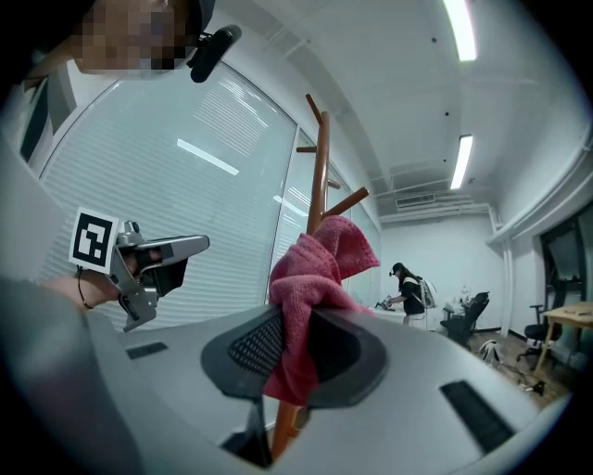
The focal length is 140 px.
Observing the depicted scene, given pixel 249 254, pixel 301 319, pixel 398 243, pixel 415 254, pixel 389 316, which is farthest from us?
pixel 398 243

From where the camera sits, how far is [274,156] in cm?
78.5

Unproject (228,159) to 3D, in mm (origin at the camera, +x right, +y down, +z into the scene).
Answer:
(-322, -369, 574)

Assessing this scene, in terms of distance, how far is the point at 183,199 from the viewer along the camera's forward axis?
440 millimetres

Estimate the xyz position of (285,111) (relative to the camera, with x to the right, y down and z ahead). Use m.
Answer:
(-0.080, -0.940, 0.842)

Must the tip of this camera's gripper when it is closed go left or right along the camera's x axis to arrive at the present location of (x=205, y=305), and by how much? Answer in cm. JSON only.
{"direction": "left", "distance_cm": 35.7}

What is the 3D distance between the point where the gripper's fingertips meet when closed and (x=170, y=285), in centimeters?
21.6

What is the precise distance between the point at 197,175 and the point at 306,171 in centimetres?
77.3

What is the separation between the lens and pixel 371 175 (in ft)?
7.837

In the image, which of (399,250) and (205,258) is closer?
(205,258)

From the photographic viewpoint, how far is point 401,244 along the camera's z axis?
2.691 meters

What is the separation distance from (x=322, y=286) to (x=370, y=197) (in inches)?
111.71

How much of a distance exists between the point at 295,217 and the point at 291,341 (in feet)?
2.676

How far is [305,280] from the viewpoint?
9.1 cm

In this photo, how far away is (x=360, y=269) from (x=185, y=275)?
57.5 cm

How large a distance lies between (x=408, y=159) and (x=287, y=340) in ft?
9.364

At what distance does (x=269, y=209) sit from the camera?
73.6 cm

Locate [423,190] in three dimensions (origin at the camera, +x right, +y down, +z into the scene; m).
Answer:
(2.518, -0.915, 2.121)

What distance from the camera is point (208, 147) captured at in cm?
50.0

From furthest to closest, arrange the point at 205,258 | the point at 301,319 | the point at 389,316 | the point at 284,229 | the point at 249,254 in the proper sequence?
1. the point at 389,316
2. the point at 284,229
3. the point at 249,254
4. the point at 205,258
5. the point at 301,319

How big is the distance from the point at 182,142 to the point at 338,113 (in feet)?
6.349

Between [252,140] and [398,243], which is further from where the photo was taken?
[398,243]

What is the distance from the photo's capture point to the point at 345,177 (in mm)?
1489

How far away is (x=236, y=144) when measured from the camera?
0.603 meters

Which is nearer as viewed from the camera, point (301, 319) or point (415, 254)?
point (301, 319)

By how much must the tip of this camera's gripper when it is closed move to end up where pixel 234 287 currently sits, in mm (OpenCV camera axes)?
(-265, 169, 464)

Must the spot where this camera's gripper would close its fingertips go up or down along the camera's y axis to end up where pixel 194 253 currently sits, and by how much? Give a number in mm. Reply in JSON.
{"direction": "up", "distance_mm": 29}
